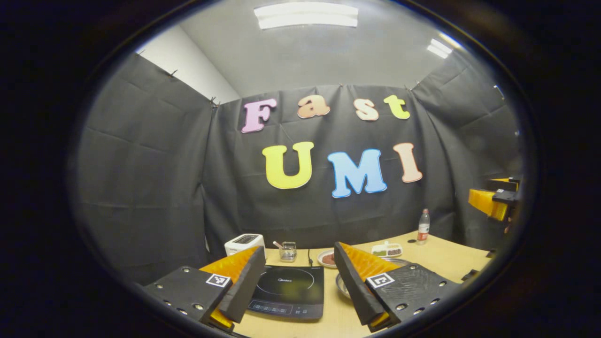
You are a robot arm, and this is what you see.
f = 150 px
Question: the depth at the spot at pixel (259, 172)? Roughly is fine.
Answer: About 1018 millimeters.

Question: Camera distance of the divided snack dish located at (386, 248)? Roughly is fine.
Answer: Around 632 millimeters.

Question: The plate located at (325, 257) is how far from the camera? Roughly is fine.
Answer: 693 millimeters.

